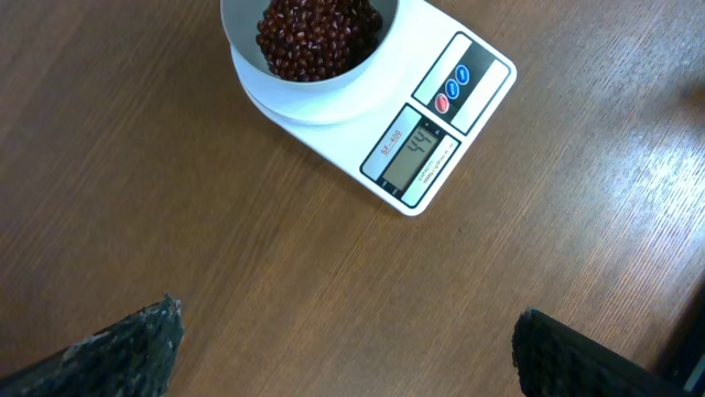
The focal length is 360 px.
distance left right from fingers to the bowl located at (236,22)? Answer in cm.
left by 8.2 cm
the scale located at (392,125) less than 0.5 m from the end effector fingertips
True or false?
true
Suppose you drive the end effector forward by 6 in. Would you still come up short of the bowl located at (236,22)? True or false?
true
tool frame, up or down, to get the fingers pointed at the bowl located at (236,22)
up
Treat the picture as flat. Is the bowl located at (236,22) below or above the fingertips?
above
